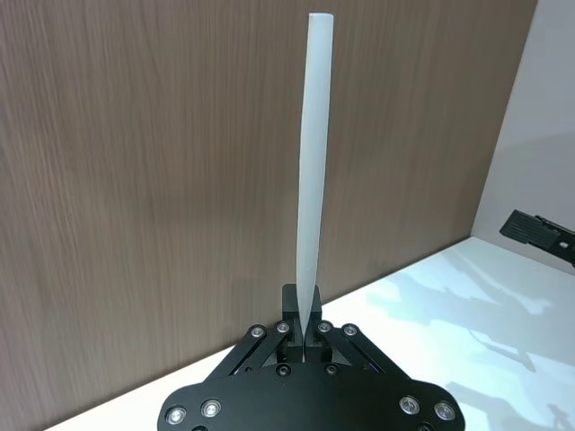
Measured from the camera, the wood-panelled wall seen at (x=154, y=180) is 11.8 in away.
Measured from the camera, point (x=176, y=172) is 12.1 in away.
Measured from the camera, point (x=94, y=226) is 11.1 in away.
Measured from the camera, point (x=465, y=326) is 19.5 in away.
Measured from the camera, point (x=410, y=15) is 16.5 in away.
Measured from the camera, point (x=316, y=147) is 5.3 in away.
